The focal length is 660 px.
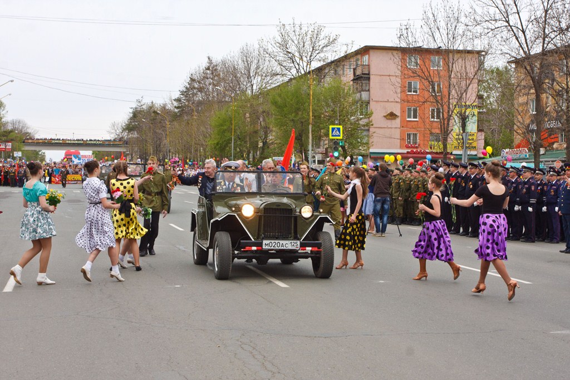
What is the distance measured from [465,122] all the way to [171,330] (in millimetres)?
31685

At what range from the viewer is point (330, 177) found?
569 inches

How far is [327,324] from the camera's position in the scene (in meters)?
7.20

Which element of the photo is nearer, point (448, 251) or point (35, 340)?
point (35, 340)

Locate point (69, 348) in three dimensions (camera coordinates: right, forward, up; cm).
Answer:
(-198, 611, -146)

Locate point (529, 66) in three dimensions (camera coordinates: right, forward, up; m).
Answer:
(9.62, 26.16, 4.87)

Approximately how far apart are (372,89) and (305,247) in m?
62.2

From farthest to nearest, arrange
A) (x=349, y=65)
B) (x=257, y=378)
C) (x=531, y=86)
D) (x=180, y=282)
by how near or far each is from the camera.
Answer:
1. (x=349, y=65)
2. (x=531, y=86)
3. (x=180, y=282)
4. (x=257, y=378)

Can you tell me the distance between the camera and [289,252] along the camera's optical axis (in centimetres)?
999

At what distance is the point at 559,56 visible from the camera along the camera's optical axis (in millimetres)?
25094

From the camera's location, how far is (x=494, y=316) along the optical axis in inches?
307

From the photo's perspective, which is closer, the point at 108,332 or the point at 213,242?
the point at 108,332

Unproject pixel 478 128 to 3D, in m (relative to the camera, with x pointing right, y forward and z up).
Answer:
(19.54, 67.06, 6.18)

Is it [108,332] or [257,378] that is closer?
[257,378]

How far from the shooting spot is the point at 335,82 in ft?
179

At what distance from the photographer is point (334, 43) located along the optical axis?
56.6 meters

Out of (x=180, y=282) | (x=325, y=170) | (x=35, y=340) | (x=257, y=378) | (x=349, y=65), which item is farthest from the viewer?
(x=349, y=65)

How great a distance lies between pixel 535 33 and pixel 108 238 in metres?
21.5

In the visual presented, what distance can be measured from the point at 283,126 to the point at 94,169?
44.6 meters

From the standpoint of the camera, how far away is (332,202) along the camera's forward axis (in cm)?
1480

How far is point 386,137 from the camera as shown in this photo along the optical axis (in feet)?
232

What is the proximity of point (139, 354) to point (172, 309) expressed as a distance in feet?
6.33

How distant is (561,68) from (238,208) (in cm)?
1913
